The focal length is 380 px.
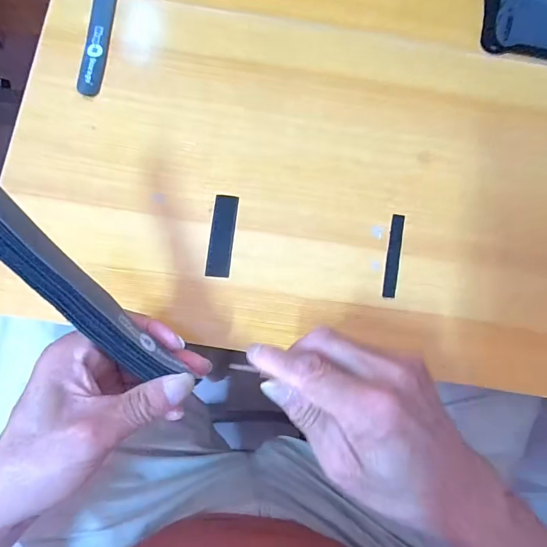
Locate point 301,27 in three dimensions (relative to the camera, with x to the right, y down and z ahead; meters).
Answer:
(0.026, -0.227, 0.353)

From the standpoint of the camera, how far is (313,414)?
0.718 feet

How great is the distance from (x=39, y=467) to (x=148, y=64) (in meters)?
0.323

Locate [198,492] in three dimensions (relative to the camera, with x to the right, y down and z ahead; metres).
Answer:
(-0.070, 0.204, 0.357)

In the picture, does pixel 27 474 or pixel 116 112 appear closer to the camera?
pixel 27 474

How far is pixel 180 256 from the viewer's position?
312 millimetres

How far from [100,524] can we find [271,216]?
0.948 feet

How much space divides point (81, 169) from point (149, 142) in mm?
61

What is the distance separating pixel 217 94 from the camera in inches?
13.43

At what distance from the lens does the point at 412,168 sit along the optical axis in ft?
1.090

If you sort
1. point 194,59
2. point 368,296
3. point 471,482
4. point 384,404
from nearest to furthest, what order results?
point 384,404, point 471,482, point 368,296, point 194,59

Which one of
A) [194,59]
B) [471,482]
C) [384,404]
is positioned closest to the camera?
[384,404]

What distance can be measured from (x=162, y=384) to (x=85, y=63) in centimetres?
28.7

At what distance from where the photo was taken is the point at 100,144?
32.7cm

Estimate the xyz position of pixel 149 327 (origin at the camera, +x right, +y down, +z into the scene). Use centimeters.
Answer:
(-8.0, 3.5, 24.7)

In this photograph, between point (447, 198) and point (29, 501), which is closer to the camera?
point (29, 501)

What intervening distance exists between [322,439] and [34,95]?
0.356 meters

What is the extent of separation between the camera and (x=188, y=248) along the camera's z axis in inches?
12.37

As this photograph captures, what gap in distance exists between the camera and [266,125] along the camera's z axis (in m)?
0.337

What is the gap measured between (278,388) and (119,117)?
0.269 metres

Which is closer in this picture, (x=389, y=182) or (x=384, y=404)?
(x=384, y=404)

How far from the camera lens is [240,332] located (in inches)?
12.04

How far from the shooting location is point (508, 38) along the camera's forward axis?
0.346 m
